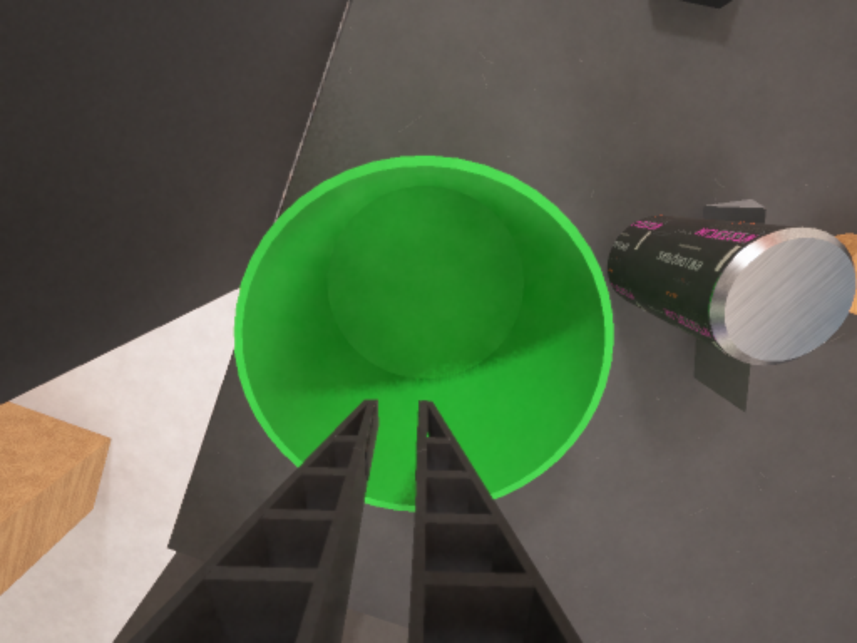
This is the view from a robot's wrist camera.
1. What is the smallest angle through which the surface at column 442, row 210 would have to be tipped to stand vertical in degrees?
~90 deg
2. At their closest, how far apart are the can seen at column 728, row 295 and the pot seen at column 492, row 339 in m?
~0.053 metres
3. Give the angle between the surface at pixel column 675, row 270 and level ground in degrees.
~90 deg
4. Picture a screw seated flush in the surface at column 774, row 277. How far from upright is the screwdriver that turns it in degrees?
~0 deg
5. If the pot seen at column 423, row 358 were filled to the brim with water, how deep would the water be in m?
~0.136 metres
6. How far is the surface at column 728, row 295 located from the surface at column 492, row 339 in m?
~0.160 metres
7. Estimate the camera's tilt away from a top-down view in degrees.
~17 deg
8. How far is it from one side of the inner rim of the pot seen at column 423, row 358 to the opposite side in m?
~0.155 metres
